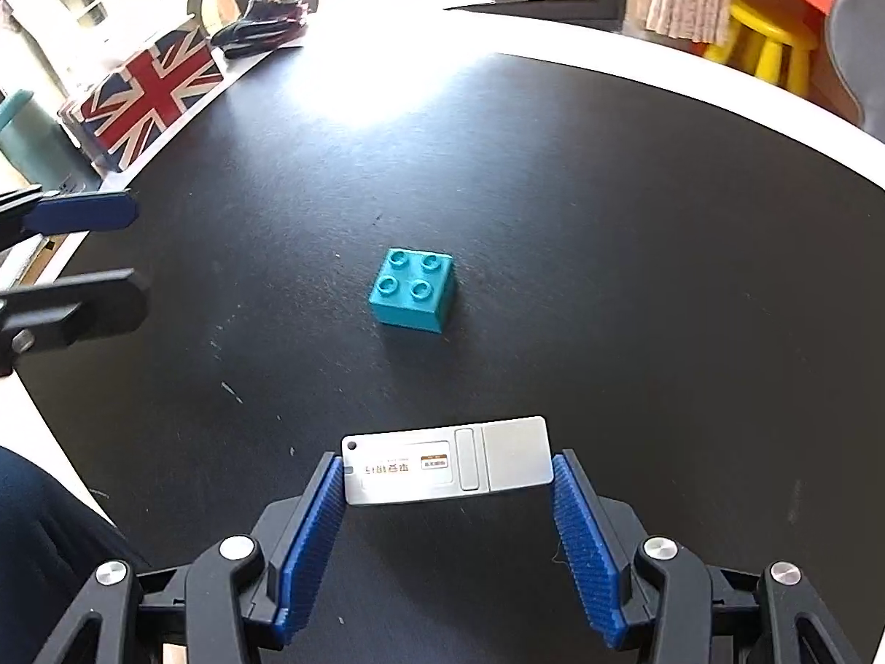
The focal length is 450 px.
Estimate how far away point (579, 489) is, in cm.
9.9
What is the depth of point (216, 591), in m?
0.06
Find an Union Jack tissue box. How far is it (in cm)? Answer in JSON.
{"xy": [135, 104], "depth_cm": 32.4}
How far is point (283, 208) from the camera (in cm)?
26.8
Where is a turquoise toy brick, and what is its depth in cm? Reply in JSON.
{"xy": [415, 285], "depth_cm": 19.6}
